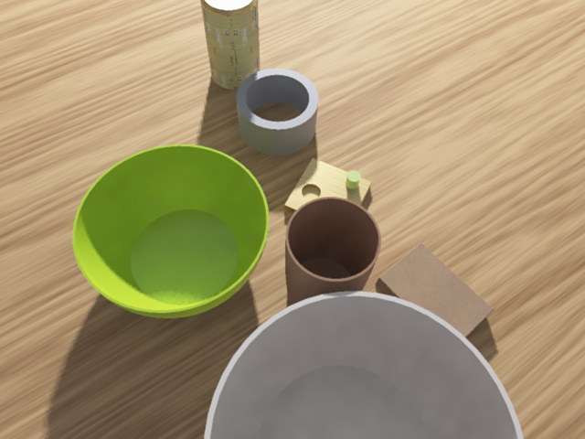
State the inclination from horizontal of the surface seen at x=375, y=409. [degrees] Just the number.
0
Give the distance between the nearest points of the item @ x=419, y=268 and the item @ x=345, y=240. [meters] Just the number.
0.020
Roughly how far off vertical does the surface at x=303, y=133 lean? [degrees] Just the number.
0
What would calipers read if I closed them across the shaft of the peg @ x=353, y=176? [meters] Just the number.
0.015
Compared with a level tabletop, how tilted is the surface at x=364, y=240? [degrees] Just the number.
89
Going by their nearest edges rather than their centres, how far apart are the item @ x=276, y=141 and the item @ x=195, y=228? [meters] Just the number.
0.075
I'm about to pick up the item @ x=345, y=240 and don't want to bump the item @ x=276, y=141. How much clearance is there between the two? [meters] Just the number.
0.142
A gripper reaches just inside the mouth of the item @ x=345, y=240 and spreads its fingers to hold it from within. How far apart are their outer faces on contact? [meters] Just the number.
0.076
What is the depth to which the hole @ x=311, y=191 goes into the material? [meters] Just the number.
0.006
